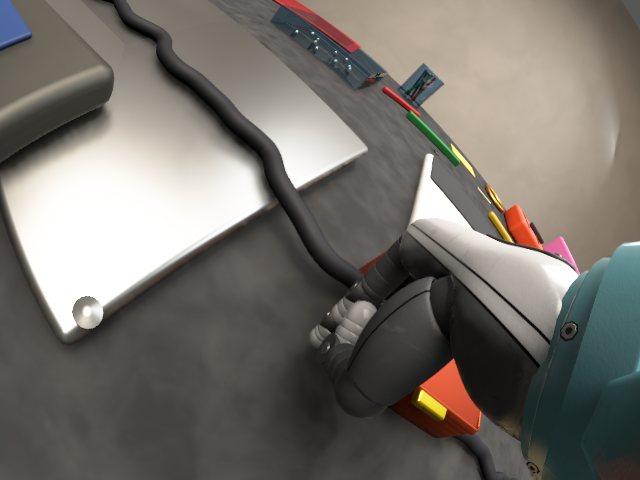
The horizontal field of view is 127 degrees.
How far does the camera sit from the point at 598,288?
0.036m

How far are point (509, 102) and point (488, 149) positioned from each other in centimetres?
41.1

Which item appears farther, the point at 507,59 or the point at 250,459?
the point at 507,59

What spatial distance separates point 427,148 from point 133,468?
2.516 feet

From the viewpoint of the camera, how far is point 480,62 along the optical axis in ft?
5.093

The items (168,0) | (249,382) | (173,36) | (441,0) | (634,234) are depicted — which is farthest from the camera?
(634,234)

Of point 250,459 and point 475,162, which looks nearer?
point 250,459

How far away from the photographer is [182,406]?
119mm

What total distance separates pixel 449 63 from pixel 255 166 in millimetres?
2119

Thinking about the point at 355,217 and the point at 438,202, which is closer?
the point at 355,217

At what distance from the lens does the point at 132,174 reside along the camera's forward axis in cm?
14.6

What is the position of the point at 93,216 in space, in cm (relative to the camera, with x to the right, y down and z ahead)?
(-12.1, -1.3, 12.1)

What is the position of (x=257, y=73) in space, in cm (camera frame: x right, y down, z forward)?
(-7.2, -19.1, 28.8)

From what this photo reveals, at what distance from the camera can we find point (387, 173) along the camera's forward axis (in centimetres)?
41.4

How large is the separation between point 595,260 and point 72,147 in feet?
10.662

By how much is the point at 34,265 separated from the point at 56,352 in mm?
43

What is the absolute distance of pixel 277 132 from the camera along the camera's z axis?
0.822 feet

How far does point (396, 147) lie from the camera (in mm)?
511

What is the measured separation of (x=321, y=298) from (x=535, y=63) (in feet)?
7.558

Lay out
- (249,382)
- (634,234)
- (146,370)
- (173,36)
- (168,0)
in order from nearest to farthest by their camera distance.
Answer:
(146,370) → (249,382) → (173,36) → (168,0) → (634,234)

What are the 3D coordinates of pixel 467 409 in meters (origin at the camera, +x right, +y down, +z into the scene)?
(0.118, 0.136, 0.182)

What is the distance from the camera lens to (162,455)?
0.098 meters

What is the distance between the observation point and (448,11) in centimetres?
143.1
